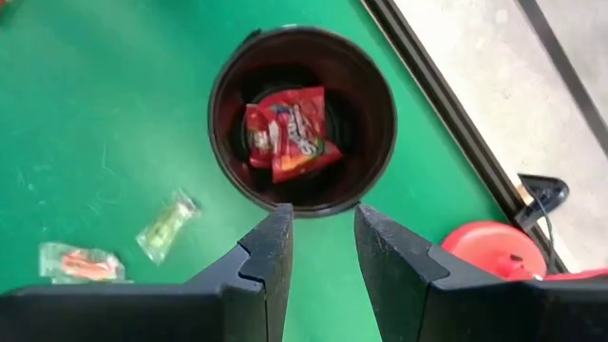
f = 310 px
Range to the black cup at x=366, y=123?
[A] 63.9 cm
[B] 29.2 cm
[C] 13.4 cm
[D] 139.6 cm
[B]
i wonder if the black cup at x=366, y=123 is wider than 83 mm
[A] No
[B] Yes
[B]
